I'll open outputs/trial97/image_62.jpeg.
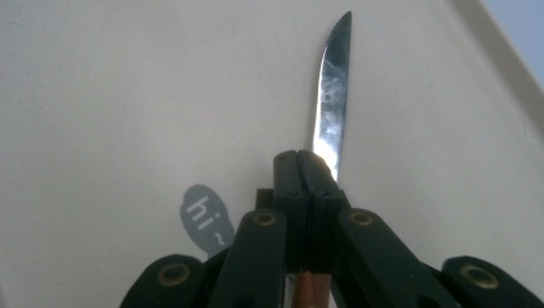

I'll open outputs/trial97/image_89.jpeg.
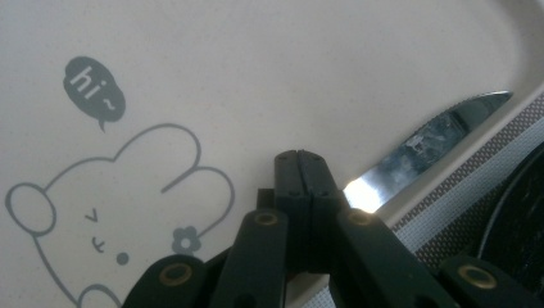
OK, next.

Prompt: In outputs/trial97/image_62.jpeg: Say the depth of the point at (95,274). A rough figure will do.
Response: about 104 mm

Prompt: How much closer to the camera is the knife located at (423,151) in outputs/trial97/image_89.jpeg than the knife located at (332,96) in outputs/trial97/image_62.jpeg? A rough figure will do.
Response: 21 mm

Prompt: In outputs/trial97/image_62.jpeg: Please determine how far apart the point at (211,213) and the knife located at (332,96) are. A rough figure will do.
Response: about 78 mm

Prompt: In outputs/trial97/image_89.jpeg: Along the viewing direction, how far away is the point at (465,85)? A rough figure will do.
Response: about 123 mm

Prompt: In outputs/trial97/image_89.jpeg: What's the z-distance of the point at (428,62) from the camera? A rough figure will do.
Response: about 124 mm

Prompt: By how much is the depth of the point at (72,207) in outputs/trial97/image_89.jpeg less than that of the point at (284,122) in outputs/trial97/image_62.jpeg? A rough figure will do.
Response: 28 mm

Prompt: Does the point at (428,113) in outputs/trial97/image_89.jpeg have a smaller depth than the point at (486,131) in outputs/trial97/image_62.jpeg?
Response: yes

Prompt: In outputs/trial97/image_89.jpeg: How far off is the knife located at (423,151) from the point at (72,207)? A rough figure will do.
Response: about 138 mm

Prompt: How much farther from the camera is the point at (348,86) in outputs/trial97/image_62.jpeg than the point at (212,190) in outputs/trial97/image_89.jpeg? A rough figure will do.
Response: 33 mm

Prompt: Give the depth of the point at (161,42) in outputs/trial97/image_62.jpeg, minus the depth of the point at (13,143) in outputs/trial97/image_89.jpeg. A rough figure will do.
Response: 24 mm

